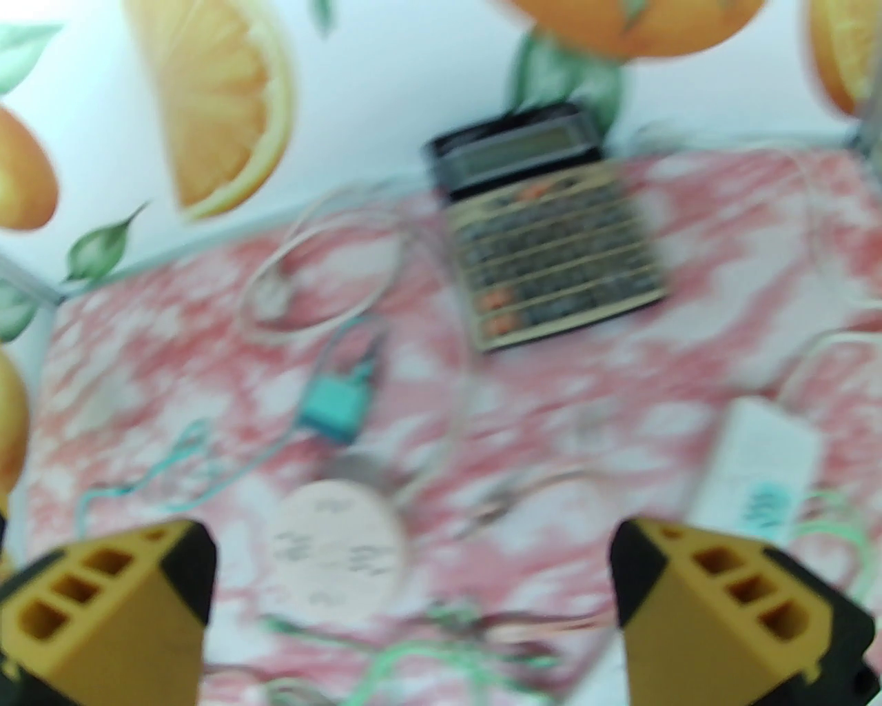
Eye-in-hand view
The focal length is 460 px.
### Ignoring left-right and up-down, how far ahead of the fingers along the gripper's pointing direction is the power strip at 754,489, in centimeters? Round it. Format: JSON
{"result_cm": 8}

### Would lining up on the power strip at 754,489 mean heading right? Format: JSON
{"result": true}

